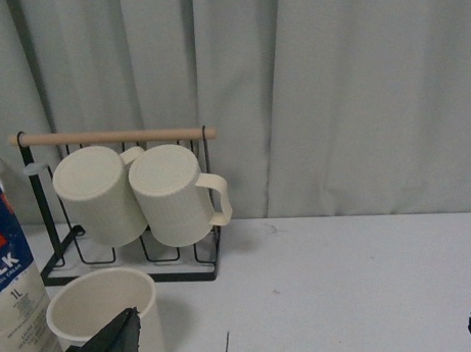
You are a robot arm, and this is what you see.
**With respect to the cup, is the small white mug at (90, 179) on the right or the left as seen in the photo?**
Left

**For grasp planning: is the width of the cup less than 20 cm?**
Yep

